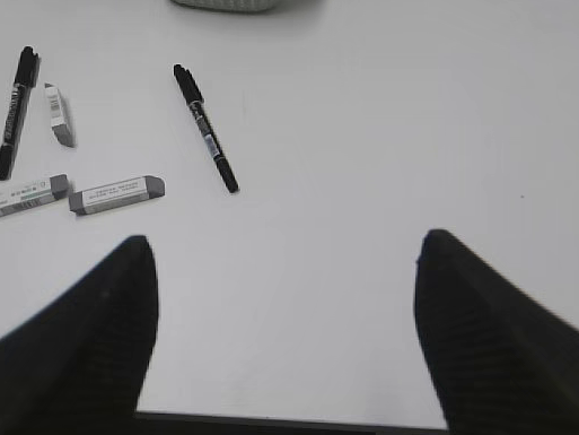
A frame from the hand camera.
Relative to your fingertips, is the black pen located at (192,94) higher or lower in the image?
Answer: Higher.
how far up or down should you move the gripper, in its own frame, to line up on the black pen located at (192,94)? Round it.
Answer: Down by 7 cm.
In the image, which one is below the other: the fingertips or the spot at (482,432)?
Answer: The spot at (482,432).
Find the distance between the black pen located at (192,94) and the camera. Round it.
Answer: Roughly 45 cm.
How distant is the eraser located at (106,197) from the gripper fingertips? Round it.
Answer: Roughly 30 cm.
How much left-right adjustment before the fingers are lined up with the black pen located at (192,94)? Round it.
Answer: Left by 7 cm.
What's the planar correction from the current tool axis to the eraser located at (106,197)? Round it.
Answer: Left by 12 cm, then down by 11 cm.
